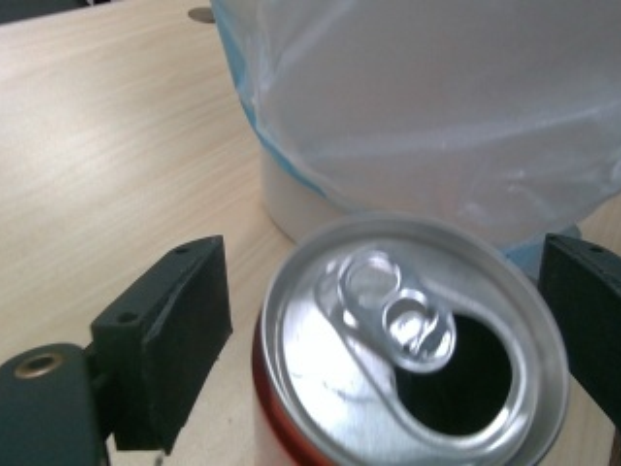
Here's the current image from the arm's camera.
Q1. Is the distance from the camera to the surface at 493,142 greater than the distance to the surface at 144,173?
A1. No.

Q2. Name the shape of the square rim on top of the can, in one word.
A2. Round

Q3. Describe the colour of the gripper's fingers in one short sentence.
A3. The gripper's fingers are black.

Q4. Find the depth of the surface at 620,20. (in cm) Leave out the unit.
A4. 12.3

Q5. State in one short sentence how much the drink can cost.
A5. I can't tell the can's price from this photo.

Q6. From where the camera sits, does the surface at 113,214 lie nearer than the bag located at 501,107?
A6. No.

